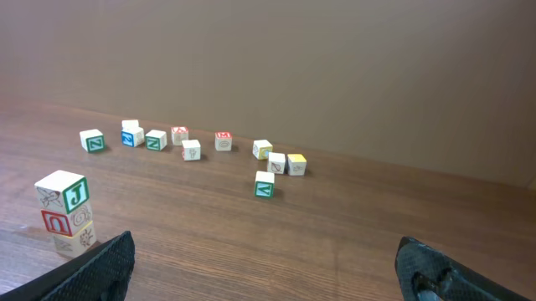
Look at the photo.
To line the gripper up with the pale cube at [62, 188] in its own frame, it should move 20 centimeters left and 7 centimeters down.
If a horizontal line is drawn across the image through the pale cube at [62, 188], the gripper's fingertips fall below it.
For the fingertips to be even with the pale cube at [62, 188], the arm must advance 15 centimeters.
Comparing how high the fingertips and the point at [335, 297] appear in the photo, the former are higher.
